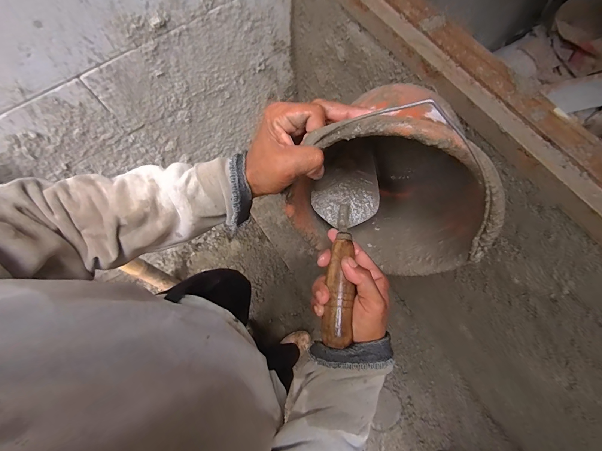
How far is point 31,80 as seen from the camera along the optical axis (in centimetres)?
60.2

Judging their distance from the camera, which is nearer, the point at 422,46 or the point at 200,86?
the point at 422,46

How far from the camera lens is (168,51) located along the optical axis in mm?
719

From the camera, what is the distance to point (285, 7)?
81.6cm

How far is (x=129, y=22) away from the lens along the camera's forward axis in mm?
624

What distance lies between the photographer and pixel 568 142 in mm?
471

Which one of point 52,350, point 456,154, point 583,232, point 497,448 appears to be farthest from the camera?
point 497,448

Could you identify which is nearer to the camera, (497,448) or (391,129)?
(391,129)

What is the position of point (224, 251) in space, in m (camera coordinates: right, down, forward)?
(-0.372, 0.128, 1.449)

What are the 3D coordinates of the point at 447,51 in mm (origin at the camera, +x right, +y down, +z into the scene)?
(269, -320, 548)

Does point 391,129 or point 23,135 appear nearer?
point 391,129

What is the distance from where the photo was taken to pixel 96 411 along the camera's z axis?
7.15 inches

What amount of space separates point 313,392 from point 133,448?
209mm

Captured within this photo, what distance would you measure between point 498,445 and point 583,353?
2.835 feet

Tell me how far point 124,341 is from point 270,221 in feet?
4.300

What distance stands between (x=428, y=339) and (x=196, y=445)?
131.8 centimetres

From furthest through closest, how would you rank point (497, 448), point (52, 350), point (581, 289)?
point (497, 448) → point (581, 289) → point (52, 350)

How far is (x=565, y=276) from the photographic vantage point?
558 millimetres

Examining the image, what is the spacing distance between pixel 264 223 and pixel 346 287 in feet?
4.109

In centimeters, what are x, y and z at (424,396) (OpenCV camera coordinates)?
(53.9, 74.8, 129.8)

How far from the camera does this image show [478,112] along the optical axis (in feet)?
1.705

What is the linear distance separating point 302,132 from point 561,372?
0.878 metres

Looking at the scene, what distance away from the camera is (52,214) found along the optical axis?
0.289 m
